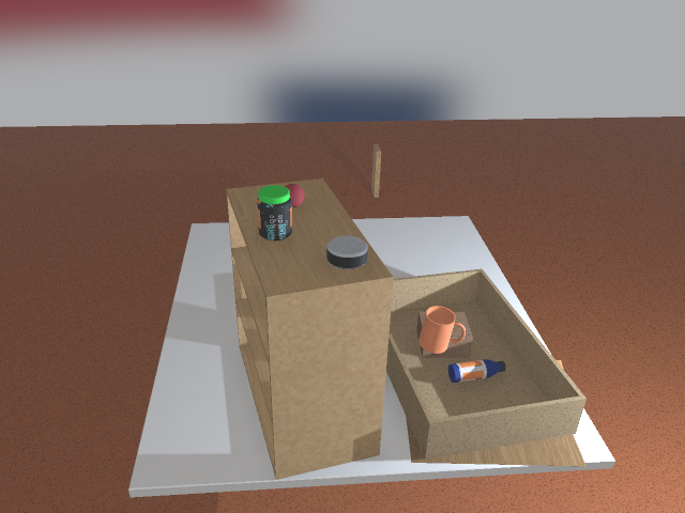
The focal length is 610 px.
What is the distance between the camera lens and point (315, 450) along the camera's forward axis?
1.395m

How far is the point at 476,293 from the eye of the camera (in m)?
2.018

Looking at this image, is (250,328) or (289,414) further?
(250,328)

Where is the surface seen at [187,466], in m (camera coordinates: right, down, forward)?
(-0.364, 0.495, 1.430)

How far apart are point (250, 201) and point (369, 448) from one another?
2.156 ft

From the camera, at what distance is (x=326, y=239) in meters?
1.332

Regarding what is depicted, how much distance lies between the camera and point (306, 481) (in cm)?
141.4

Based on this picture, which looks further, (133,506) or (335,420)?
(133,506)

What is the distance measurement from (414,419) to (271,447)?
1.173ft

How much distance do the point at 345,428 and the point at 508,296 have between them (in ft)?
2.993

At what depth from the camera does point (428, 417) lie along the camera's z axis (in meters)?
1.422

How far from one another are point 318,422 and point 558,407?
58.6 centimetres

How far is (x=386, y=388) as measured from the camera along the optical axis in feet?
5.488

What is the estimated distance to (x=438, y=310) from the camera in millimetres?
1704

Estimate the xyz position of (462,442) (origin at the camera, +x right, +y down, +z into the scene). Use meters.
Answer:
(0.288, 0.446, 1.467)

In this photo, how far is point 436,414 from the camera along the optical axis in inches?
62.64

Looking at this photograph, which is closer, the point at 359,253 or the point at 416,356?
the point at 359,253

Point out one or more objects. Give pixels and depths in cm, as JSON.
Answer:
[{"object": "bottle", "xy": [474, 370], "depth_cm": 167.6}, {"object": "jar", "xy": [274, 213], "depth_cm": 128.2}, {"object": "mug", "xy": [439, 333], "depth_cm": 165.0}, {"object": "can", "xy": [347, 252], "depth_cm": 121.8}]
